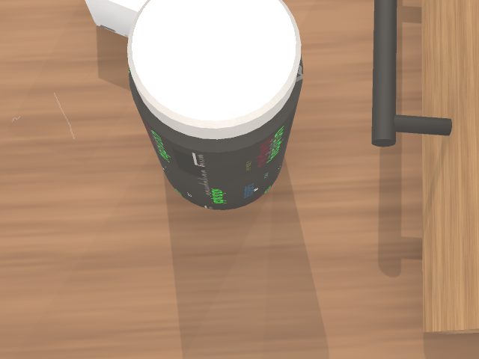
The distance from the spot at (434, 43) to the jar at (217, 93) is 15.8 centimeters.
Out of the jar at (217, 93) and the spot at (384, 27), the one further from the camera is the spot at (384, 27).
A straight line from the spot at (286, 214) to the spot at (326, 313) would be 5.5 centimeters long.
Relative to the camera, the spot at (286, 214) sits at a depth of 31.7 centimeters.
Looking through the camera, the spot at (324, 328) is about 30.1 centimeters away.
The straight-line distance between the spot at (328, 170) and the spot at (82, 117) is 13.8 centimeters.
